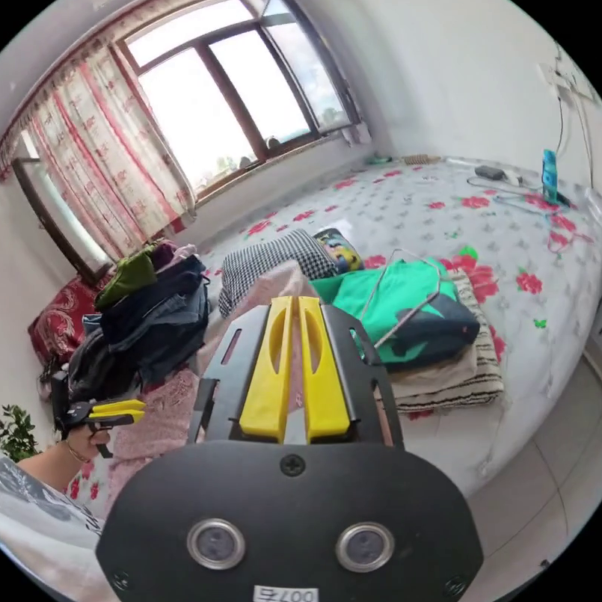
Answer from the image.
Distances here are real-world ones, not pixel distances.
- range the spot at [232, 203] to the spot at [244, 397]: 241.3 cm
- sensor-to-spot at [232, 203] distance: 208.8 cm
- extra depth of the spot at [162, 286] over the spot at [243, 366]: 55.4 cm
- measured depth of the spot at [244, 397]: 6.6 cm
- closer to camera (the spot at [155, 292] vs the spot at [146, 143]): the spot at [155, 292]
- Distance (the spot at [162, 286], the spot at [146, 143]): 207.9 cm
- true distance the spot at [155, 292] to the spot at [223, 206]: 180.1 cm
